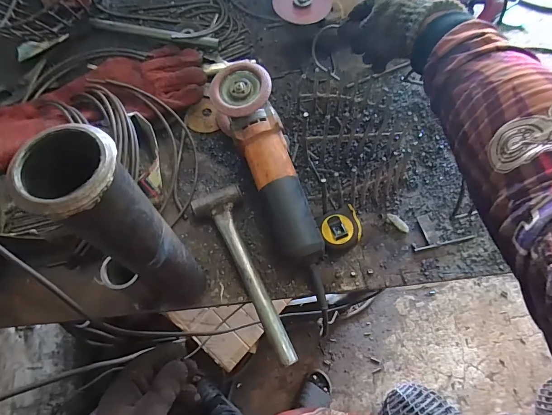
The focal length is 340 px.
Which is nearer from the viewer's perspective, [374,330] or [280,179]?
[280,179]

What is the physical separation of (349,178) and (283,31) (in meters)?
0.32

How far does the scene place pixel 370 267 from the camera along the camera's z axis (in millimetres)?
453

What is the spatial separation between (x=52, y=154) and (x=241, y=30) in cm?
51.4

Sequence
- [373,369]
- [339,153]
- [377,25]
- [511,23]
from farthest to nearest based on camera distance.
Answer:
[511,23] > [373,369] > [339,153] > [377,25]

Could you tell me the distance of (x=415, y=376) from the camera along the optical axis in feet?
3.93

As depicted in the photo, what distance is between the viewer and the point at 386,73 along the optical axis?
1.905ft

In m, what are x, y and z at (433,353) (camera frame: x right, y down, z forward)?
(0.580, 0.537, 1.245)

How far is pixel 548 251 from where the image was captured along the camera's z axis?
20.3 centimetres

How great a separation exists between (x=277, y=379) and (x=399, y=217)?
0.97 meters

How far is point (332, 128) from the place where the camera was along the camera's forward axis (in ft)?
1.77

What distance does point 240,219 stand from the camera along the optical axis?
48.5 cm

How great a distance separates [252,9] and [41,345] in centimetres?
99.2

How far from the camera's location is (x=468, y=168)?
11.35 inches

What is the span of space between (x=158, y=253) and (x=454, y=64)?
1.015 ft

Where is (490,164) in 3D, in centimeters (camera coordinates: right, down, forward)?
(16.9, -3.4, 26.6)

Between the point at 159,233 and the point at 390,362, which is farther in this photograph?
the point at 390,362

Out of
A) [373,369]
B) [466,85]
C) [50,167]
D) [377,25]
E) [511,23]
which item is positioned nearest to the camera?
[50,167]

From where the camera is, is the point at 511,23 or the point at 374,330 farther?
the point at 511,23

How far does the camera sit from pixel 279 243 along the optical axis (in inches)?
17.22

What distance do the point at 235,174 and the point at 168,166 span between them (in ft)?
0.34

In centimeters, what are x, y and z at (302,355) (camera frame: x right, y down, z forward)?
(9.4, 53.2, 121.9)

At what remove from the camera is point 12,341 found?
813mm
